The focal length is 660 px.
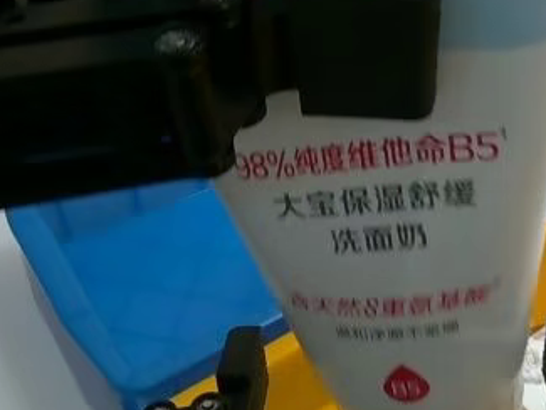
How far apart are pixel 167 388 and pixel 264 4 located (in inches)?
9.27

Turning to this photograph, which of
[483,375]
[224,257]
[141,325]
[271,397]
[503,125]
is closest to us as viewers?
[503,125]

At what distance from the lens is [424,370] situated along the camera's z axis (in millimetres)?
127

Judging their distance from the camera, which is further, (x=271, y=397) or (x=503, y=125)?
(x=271, y=397)

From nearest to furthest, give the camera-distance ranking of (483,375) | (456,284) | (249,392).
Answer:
(456,284) → (483,375) → (249,392)

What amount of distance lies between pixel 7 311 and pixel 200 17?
0.359 metres

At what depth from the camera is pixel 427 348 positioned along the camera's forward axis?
0.402ft

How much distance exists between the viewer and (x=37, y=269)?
32.6cm

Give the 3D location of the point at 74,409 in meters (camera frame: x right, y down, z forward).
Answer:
(-0.101, 0.106, 0.354)

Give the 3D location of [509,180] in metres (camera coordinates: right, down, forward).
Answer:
(0.036, -0.004, 0.098)

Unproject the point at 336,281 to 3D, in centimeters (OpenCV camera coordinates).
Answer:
(1.1, 1.3, 11.4)

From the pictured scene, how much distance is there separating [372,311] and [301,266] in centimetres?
1.6

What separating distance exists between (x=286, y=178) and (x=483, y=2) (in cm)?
3.9

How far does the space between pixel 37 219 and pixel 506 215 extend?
289mm

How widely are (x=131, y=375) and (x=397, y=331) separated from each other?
195 mm

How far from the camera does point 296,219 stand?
0.107 m

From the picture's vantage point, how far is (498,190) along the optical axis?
0.325 ft

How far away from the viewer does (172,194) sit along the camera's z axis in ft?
1.485

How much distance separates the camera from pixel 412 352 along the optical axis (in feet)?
0.405

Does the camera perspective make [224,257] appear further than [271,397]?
Yes

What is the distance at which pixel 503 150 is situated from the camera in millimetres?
94

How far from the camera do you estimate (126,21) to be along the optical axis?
83mm

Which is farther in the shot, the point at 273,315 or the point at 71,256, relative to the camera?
the point at 71,256
